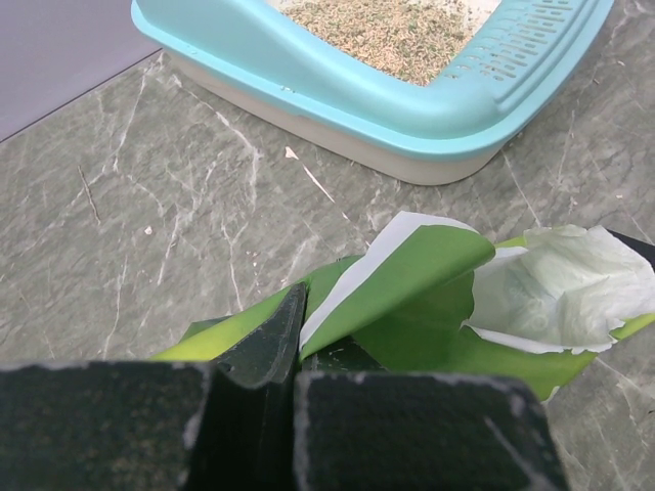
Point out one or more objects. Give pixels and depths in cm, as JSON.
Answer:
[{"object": "box", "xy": [409, 97], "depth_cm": 30.3}]

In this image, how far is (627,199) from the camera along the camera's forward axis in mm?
356

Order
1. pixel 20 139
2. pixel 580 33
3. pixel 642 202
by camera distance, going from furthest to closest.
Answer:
pixel 20 139 > pixel 642 202 > pixel 580 33

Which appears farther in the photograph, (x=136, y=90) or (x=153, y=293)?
(x=136, y=90)

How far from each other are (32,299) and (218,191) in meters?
0.230

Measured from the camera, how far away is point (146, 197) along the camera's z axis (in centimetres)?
45.9

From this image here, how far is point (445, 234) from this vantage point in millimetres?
112

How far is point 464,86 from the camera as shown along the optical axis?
0.304 metres

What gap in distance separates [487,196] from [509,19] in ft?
0.501

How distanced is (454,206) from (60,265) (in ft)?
1.396

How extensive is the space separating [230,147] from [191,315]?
20.2 cm

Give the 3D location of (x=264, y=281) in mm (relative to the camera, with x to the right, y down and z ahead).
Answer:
(-59, 32, 386)

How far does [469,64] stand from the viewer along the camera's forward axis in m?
0.323

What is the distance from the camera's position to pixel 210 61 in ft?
1.294

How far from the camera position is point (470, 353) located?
0.491ft

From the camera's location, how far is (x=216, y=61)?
1.288ft

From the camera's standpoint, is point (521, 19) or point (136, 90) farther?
point (136, 90)

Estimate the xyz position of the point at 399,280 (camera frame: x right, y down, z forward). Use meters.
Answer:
(0.019, 0.008, 0.104)
